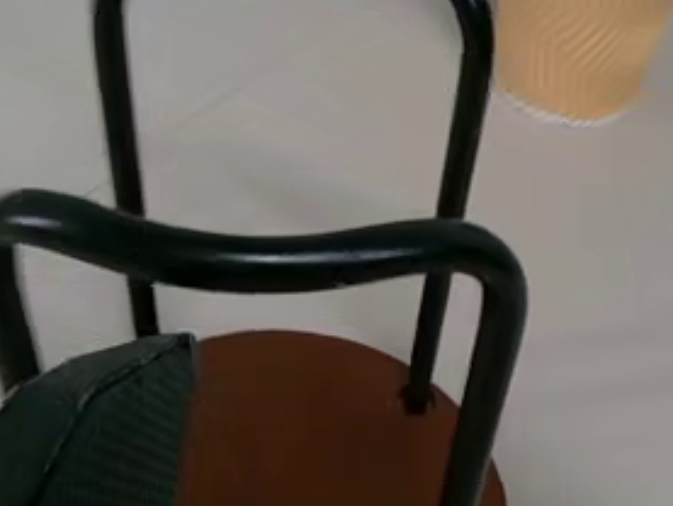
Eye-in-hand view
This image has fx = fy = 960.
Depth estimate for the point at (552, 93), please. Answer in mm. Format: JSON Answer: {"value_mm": 339}
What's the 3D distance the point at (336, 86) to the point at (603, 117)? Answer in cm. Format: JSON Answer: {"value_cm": 9.9}
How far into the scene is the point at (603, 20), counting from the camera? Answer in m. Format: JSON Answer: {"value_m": 0.314}
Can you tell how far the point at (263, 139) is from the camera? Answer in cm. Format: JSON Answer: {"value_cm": 33.2}
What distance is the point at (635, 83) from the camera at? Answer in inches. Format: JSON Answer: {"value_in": 13.5}
